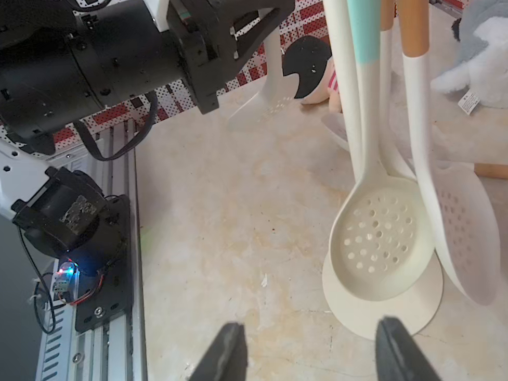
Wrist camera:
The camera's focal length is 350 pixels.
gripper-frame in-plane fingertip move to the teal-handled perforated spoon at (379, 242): 6.2 cm to the right / 11.7 cm down
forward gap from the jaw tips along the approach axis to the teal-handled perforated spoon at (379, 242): 17.9 cm
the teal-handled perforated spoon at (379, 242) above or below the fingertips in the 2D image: above
